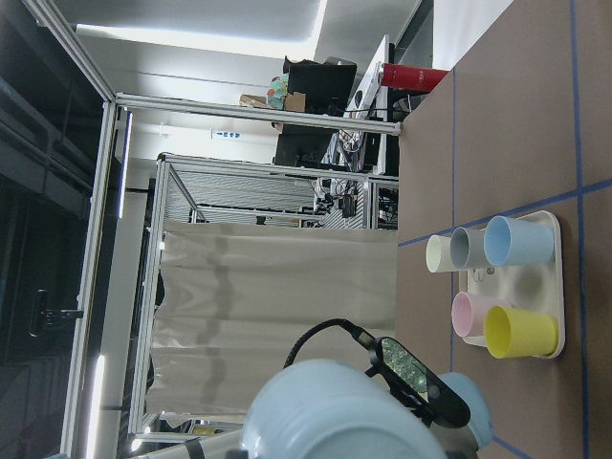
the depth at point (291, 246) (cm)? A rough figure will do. 196 centimeters.
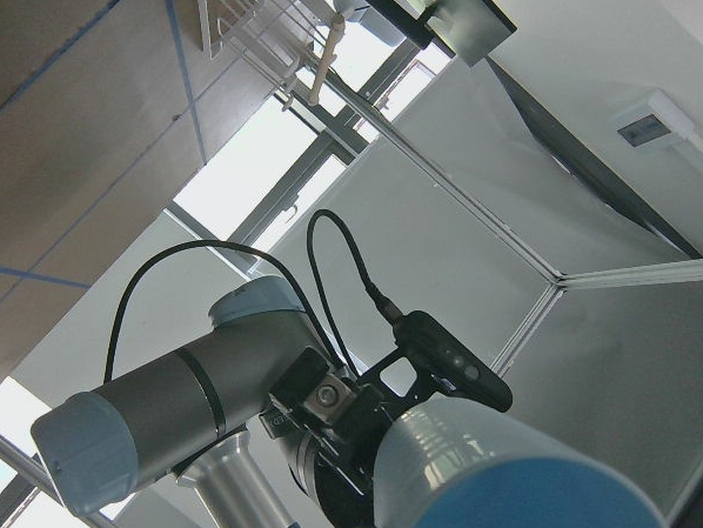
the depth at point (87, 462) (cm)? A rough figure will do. 35 centimeters.
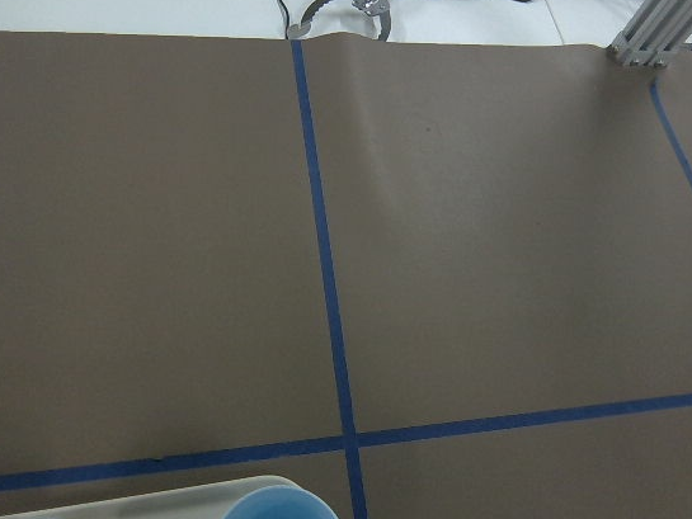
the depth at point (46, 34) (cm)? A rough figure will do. 55 centimeters.
